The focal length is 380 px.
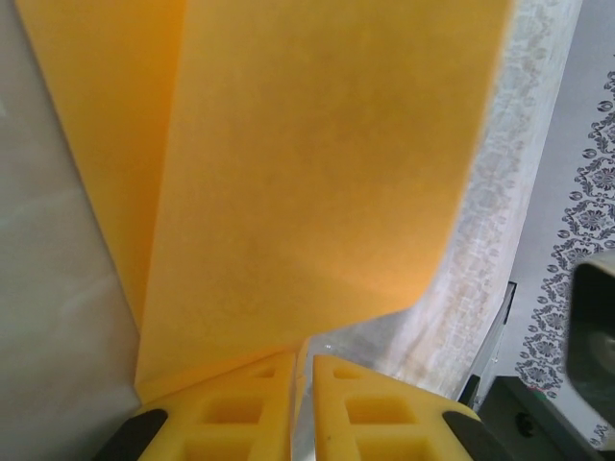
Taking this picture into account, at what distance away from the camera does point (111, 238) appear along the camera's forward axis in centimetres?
5.3

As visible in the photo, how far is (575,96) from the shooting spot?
479 mm

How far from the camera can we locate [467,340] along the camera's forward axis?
0.356 meters

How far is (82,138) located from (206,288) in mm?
32

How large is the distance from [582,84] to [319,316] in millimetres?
552

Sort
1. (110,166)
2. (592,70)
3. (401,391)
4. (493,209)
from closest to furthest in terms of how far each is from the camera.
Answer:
1. (110,166)
2. (401,391)
3. (493,209)
4. (592,70)

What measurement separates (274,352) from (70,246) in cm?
5.3

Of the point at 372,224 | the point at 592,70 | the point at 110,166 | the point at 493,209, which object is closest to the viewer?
the point at 110,166

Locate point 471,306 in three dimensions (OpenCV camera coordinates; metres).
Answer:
(0.145, 0.062, 0.320)

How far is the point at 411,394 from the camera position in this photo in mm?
70

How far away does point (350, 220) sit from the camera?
9.5 cm

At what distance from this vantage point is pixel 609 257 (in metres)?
0.074

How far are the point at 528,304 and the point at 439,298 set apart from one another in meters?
0.510

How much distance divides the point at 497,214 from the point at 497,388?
0.760ft

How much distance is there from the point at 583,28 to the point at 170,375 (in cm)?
58.5

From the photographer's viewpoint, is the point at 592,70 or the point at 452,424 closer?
the point at 452,424

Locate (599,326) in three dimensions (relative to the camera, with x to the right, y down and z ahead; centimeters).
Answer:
(6.1, 1.9, 7.6)

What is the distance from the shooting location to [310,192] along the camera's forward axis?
0.269 ft

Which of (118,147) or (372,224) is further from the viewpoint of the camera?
(372,224)

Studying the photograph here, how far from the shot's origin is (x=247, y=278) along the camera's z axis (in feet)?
0.243

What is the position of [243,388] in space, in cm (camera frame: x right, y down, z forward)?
(-1.1, 3.0, 7.2)

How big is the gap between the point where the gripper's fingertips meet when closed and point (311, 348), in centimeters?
1.6

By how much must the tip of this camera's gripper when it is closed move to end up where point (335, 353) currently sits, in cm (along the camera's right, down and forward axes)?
(1.1, 0.6, 3.3)

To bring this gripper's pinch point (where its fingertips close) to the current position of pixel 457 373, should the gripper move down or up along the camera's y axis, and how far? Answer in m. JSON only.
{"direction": "down", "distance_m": 0.100}

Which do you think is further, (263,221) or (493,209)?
(493,209)

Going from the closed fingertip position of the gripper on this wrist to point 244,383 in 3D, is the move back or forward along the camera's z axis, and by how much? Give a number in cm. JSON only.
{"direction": "back", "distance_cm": 2.0}

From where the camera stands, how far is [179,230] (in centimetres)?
6.2
